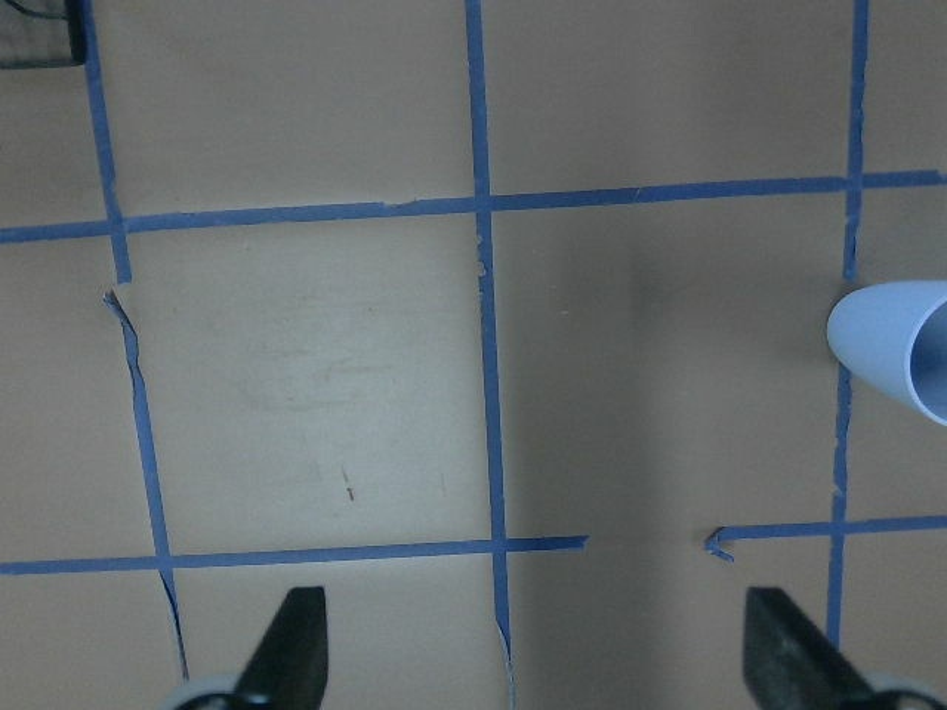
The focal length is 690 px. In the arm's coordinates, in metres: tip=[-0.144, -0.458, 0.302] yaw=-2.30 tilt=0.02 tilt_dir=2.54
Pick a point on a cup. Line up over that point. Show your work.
Cup: at (897, 348)
Going straight down, the gripper lands at: (497, 380)
Gap right in the picture ≈ 0.209 m
Gap up in the picture ≈ 0.030 m
Picture right, in the arm's axes = (cos(yaw), sin(yaw)) = (cos(-2.30), sin(-2.30)) = (-0.666, -0.746)
Picture up, in the arm's axes = (-sin(yaw), cos(yaw)) = (0.746, -0.666)
Move = gap right × picture right + gap up × picture up = 0.209 × (-0.666, -0.746) + 0.030 × (0.746, -0.666) = (-0.117, -0.176) m
New position = tip + move = (-0.144, -0.458) + (-0.117, -0.176) = (-0.261, -0.634) m
Length of the move = √((-0.117)² + (-0.176)²) = 0.211 m
Lined up before the move (within 0.02 m)? 0.211 ≥ 0.02, so no
